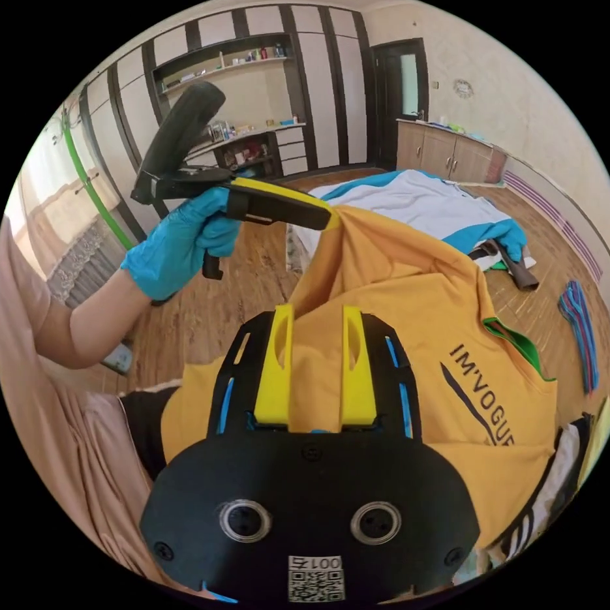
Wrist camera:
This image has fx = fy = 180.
Out of the point at (147, 316) and the point at (419, 342), closest to the camera is the point at (419, 342).
The straight-line distance between the point at (147, 316) and the point at (440, 300) is 197.7 centimetres.
Straight-line distance, the point at (274, 322) to the point at (419, 342): 24.6 centimetres.
The photo places the point at (280, 155) at a depth of 218.5 centimetres.
Looking at the point at (274, 322) and the point at (440, 300), the camera sits closer to the point at (274, 322).
